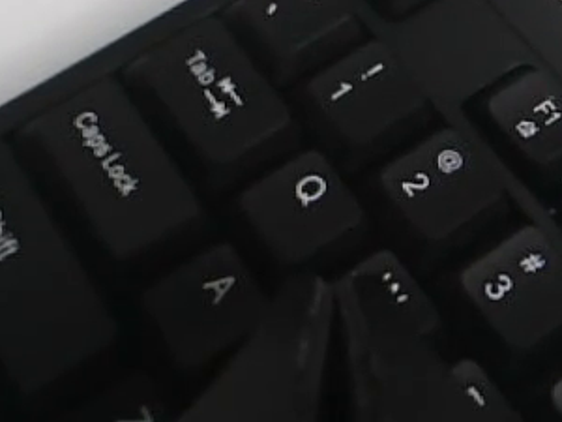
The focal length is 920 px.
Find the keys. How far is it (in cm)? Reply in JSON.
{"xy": [98, 171], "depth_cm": 13.7}
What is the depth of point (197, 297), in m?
0.13
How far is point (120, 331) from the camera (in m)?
0.13
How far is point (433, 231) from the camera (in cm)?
13.3
